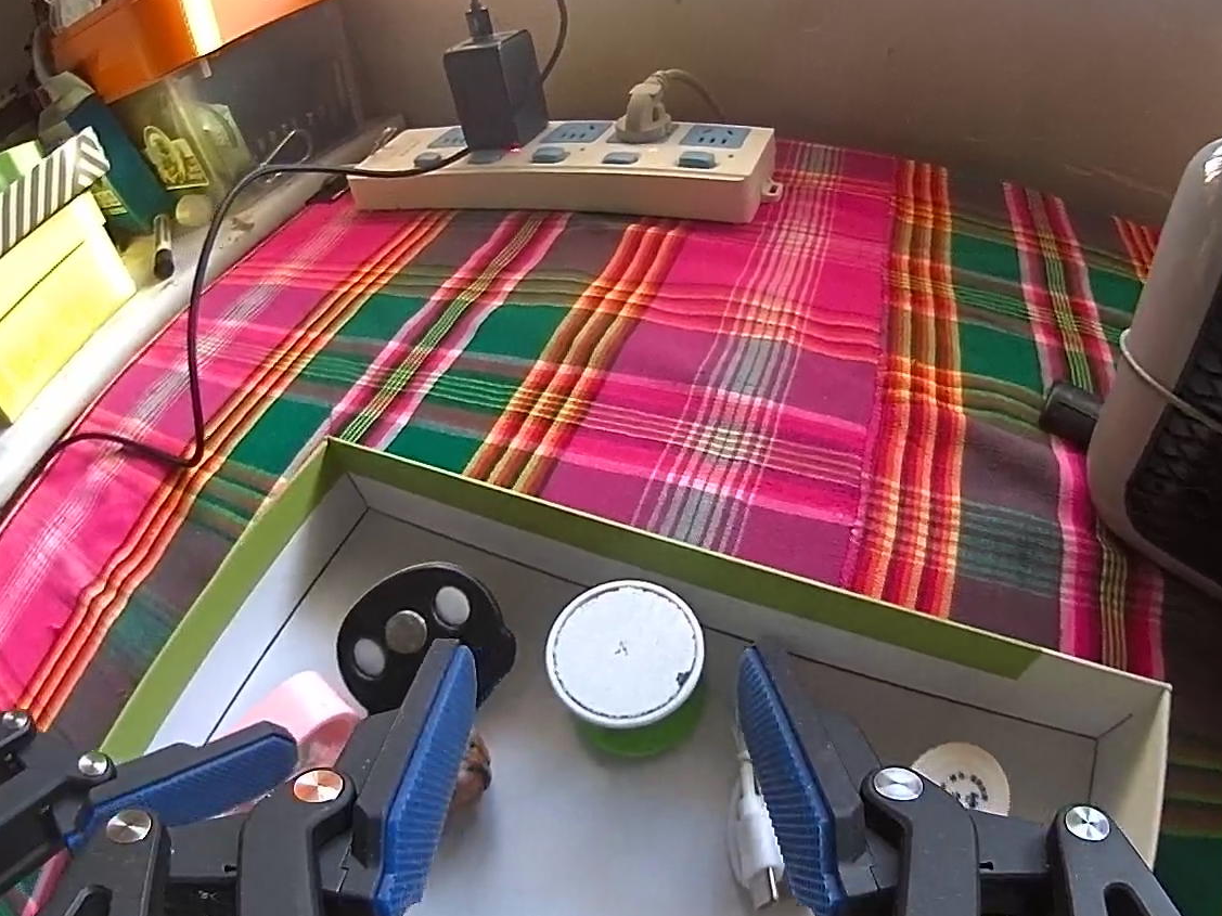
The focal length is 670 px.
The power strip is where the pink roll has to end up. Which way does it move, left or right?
right
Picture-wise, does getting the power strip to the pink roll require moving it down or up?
down
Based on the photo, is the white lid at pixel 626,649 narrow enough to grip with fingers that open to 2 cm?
no
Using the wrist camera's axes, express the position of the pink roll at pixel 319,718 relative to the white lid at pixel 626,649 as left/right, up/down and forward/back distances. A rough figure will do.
left 8 cm, down 2 cm, forward 1 cm
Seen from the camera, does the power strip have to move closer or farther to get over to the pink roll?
closer
